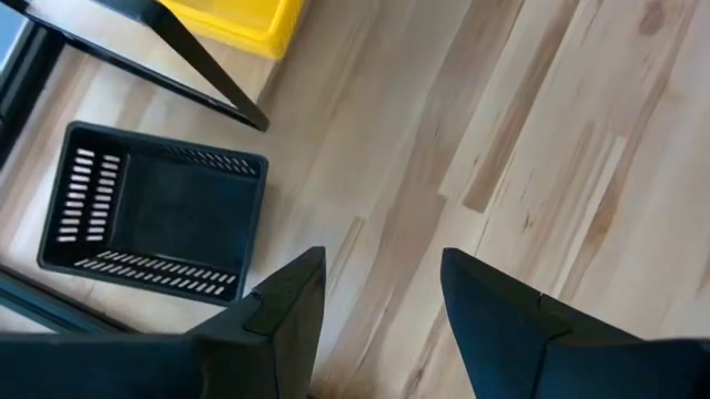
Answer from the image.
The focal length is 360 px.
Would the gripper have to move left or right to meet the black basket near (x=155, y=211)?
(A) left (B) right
(A) left
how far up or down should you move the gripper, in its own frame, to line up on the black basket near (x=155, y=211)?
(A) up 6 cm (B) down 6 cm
(B) down 6 cm
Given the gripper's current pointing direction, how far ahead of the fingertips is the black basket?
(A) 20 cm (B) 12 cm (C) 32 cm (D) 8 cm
(A) 20 cm
